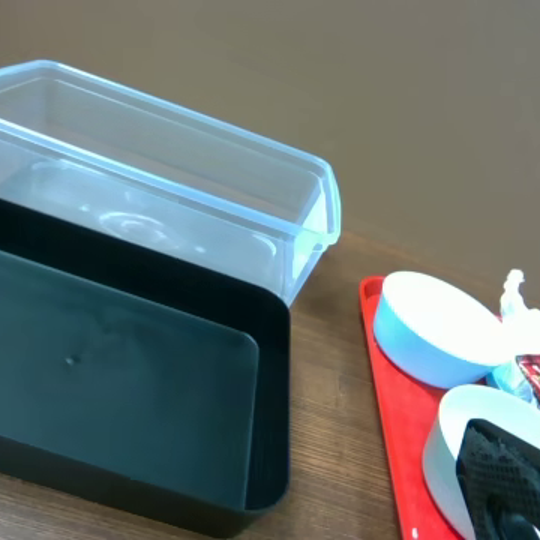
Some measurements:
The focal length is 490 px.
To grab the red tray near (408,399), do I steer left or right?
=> Right.
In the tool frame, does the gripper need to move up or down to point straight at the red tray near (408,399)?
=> Down.
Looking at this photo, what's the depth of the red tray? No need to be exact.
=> 392 millimeters.
